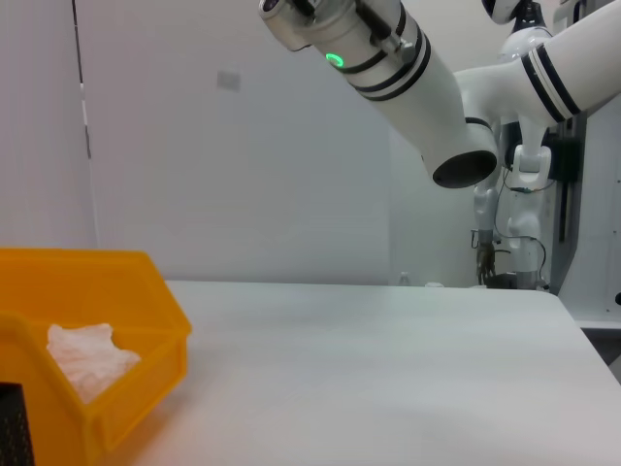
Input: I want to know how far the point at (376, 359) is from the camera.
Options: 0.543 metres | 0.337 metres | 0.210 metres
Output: 0.543 metres
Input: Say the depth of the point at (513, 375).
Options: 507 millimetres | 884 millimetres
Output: 507 millimetres
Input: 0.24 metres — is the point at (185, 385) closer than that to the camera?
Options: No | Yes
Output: No
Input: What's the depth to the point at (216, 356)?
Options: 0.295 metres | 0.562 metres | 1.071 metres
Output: 0.562 metres
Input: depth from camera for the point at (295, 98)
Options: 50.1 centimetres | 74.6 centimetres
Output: 74.6 centimetres
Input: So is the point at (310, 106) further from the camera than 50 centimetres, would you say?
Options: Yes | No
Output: Yes
